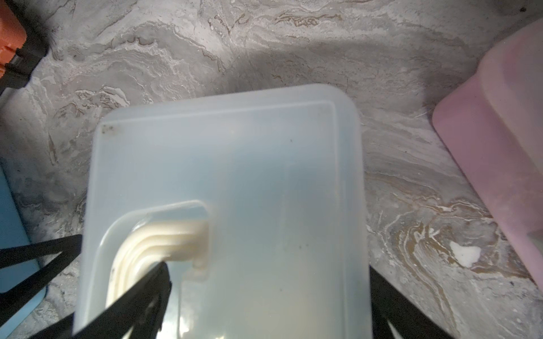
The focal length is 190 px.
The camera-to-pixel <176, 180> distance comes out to 109 millimeters.
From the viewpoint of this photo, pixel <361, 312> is 88 millimeters away.
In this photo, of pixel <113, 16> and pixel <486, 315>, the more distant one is pixel <113, 16>.
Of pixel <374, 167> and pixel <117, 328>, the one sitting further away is pixel <374, 167>.
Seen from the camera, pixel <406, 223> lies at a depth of 168 millimeters.
